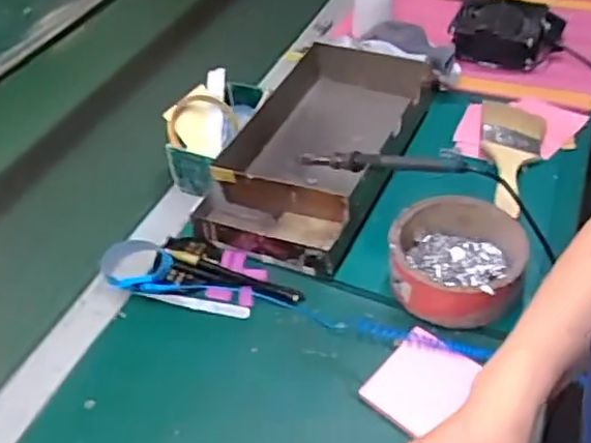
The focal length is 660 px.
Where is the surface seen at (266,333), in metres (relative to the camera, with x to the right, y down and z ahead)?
(-0.027, 0.104, 0.623)

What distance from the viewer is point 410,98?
84.5 centimetres

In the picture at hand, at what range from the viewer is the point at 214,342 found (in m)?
0.618

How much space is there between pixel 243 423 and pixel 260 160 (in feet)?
1.079

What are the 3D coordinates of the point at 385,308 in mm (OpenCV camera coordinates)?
(85, 82, 631)

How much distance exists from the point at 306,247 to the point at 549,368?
0.958ft

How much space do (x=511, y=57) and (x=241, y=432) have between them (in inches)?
24.83

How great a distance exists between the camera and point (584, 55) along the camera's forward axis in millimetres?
906

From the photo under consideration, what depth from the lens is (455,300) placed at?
1.920 ft

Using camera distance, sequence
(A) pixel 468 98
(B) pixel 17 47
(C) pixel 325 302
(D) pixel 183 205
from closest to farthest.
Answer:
(C) pixel 325 302 < (D) pixel 183 205 < (A) pixel 468 98 < (B) pixel 17 47

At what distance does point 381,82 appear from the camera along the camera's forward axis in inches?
33.68

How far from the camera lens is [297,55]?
0.988 m

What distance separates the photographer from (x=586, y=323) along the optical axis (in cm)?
39.2

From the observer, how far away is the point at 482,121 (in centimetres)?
77.6

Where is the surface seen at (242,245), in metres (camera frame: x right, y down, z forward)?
(-0.055, 0.025, 0.684)

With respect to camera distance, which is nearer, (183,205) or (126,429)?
(126,429)

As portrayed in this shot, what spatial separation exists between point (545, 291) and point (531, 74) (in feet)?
1.820

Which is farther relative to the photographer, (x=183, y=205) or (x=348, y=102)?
(x=348, y=102)

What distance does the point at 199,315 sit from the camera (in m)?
0.642

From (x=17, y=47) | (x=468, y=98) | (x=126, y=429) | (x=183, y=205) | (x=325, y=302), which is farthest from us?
(x=17, y=47)

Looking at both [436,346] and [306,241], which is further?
[306,241]

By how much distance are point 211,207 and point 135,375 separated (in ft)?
0.666

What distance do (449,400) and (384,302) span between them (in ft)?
0.376
